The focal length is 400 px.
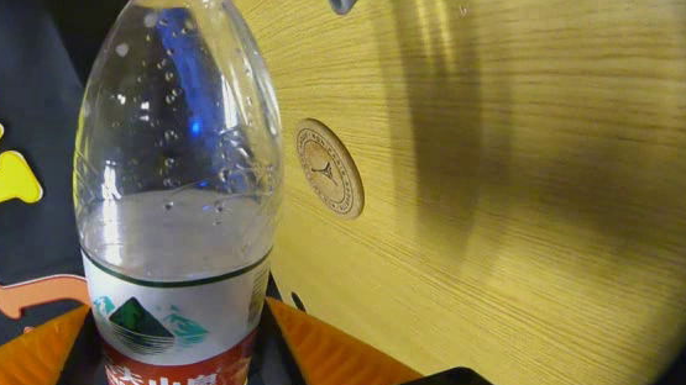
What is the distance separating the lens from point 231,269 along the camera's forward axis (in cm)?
9.7

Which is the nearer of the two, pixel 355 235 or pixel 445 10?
pixel 445 10

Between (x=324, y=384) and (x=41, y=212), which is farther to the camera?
(x=41, y=212)

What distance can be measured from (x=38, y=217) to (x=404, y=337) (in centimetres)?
58.5

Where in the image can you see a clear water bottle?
(177, 186)

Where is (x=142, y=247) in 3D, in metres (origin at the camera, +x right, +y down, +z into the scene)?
(-0.046, 0.016, 0.084)

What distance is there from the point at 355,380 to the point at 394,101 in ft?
0.64

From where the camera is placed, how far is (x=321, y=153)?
0.38 metres

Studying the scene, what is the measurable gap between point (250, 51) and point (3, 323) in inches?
33.50

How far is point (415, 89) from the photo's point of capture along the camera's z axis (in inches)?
8.95

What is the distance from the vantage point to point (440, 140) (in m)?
0.23

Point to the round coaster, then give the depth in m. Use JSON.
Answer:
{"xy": [329, 168], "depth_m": 0.391}

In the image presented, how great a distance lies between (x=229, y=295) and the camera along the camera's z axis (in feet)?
0.33

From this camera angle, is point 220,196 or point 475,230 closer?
point 220,196

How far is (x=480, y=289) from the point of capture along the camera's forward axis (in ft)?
0.90

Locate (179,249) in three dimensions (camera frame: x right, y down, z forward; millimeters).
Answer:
(-38, 16, 87)

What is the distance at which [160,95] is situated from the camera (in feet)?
0.26

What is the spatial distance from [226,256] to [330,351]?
0.05 metres

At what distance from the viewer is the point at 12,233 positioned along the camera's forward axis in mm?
489
